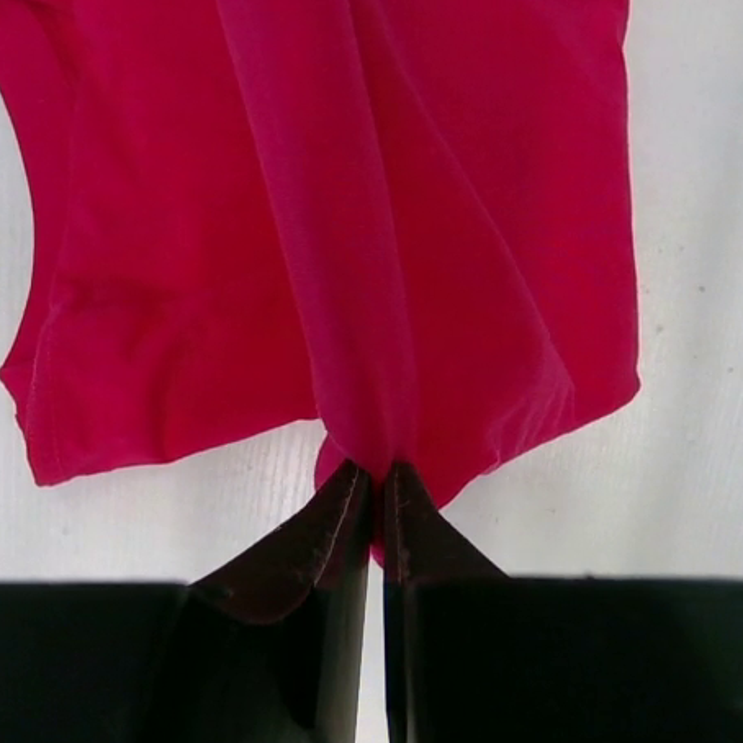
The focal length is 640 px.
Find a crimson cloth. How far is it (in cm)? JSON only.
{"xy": [342, 211], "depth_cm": 17.7}
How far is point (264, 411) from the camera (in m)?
0.27
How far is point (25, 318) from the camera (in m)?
0.26
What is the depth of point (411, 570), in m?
0.08
